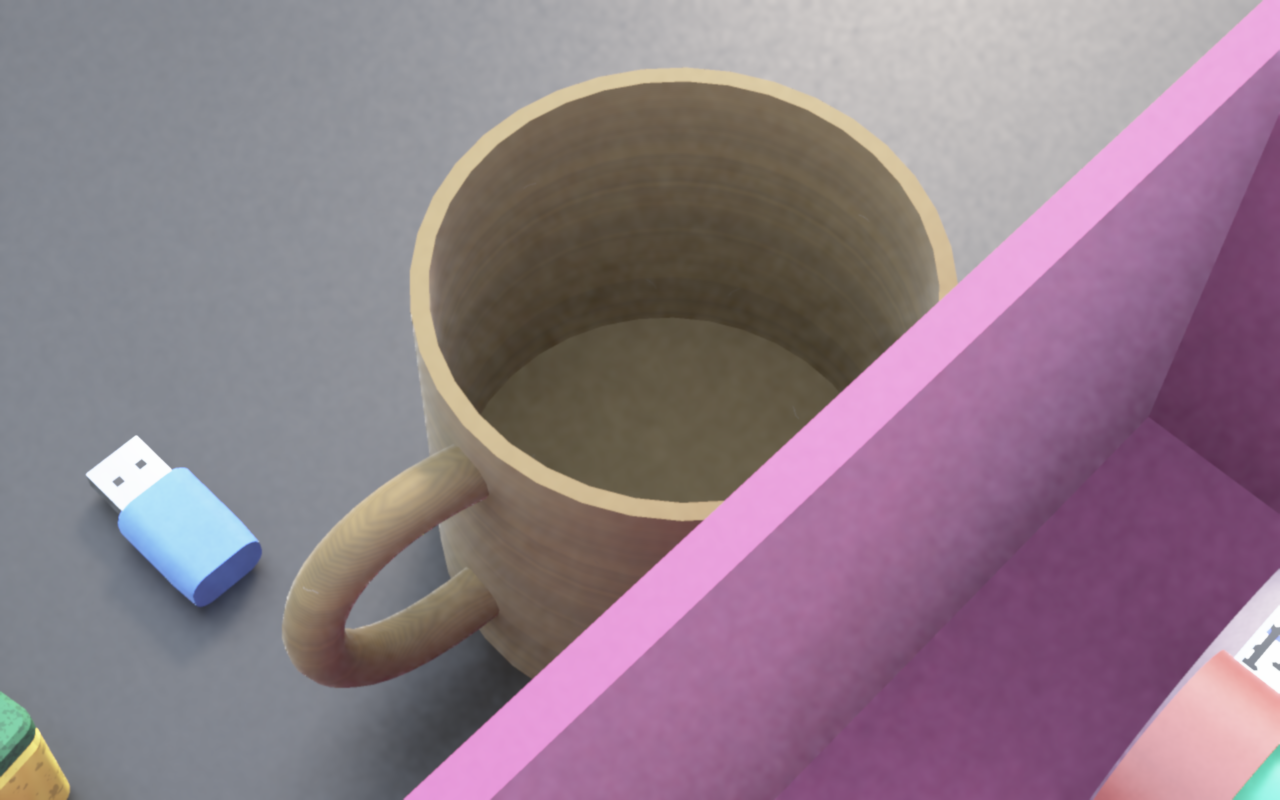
**Find the real distance, not the image one, between pixel [987, 670] and pixel [359, 69]. Measure in centimeters. Return JSON.**
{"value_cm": 18.7}

**How far from the camera would you say the plug near [175, 522] is, in centimeters? Return JSON.**
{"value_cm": 38.6}

**Tell me the distance from the viewpoint to the mug near [618, 350]. Measure in centimeters. Return JSON.**
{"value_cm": 41.5}

**Find which of pixel [420, 318] and pixel [359, 69] lies farther from the camera. Return JSON.**
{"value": "pixel [359, 69]"}

**Let me know the depth of pixel [421, 625]. Measure in centimeters. Return JSON.**
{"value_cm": 36.1}

**Let me know the depth of pixel [987, 670]. Measure in centimeters. Return JSON.**
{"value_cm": 38.2}

**So how far away from us is pixel [537, 298] in this picture, in centimeters? Return JSON.**
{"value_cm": 39.7}

